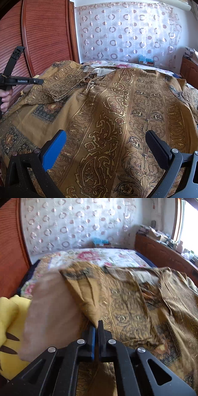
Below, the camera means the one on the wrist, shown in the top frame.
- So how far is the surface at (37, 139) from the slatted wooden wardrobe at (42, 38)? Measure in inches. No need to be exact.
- 41 in.
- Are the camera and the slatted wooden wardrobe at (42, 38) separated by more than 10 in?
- Yes.
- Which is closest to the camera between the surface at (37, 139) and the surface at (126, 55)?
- The surface at (37, 139).
